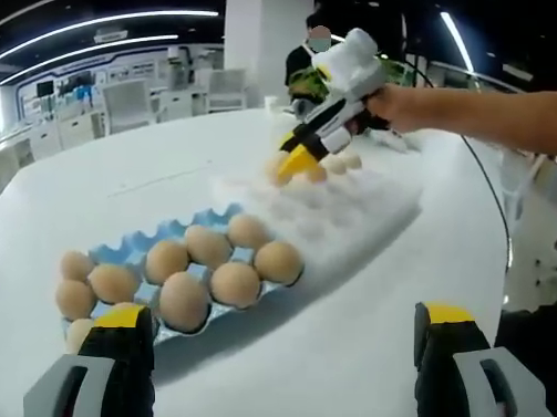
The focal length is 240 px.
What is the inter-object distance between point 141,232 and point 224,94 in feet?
9.001

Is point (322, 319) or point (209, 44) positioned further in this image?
point (209, 44)

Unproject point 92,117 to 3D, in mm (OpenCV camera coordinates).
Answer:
(-1892, -896, 1689)

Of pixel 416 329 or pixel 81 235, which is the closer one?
pixel 416 329

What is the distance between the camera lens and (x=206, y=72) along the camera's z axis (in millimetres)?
2423

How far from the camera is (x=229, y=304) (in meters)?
0.169

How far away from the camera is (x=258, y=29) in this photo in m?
2.453

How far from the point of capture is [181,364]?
14.9 centimetres

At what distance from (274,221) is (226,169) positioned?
0.795 ft

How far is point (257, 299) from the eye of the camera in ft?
0.591

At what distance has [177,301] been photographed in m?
0.152

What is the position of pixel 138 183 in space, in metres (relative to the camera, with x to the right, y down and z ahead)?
(-0.281, -0.049, 0.412)

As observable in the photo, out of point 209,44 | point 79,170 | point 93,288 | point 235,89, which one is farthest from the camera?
point 209,44

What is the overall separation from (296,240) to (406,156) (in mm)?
559

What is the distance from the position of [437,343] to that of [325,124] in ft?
0.912

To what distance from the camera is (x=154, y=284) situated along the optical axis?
174 mm

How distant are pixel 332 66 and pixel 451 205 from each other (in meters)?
0.368

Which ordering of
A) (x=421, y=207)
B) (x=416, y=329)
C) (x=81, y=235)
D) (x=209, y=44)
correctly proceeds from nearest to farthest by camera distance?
(x=416, y=329) → (x=81, y=235) → (x=421, y=207) → (x=209, y=44)

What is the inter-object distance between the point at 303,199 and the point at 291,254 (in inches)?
5.33

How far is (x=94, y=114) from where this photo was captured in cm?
169.3

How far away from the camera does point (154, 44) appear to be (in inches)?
149.49

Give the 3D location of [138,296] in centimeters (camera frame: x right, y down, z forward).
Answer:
(-11.4, 7.4, 15.8)

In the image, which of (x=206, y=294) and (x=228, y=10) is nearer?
(x=206, y=294)
